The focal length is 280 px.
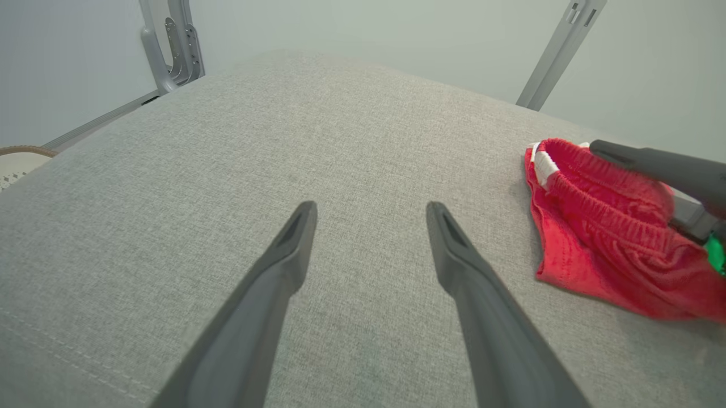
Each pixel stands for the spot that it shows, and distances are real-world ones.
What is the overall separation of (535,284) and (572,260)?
0.03 m

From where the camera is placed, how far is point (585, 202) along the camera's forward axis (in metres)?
0.20

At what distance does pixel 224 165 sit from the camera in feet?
0.73

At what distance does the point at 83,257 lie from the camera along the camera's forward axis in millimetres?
159

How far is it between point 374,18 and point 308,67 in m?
0.40

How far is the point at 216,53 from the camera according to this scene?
0.86 m

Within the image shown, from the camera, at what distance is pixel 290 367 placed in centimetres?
13.9

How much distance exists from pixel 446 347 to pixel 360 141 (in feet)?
0.60

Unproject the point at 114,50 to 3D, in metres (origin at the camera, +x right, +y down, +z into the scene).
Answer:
(-0.626, -0.354, 0.650)

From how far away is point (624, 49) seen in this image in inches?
23.12

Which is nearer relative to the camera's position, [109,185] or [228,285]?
[228,285]

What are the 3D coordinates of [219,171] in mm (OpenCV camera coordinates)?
(-115, -16, 216)

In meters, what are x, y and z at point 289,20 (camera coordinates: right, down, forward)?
(-0.207, -0.468, 0.741)

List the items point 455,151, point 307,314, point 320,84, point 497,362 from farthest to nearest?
point 320,84 → point 455,151 → point 307,314 → point 497,362

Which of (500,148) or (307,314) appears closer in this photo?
(307,314)

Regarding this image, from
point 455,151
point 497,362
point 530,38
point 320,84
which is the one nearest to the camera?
point 497,362

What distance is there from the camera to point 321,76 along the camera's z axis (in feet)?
1.21

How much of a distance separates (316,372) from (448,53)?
742 millimetres

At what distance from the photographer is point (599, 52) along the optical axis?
23.91 inches

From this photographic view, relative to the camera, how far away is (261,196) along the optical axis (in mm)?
204

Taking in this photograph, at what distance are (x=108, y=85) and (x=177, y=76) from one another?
219mm

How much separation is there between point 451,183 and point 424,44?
1.910 feet

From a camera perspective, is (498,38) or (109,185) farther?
(498,38)
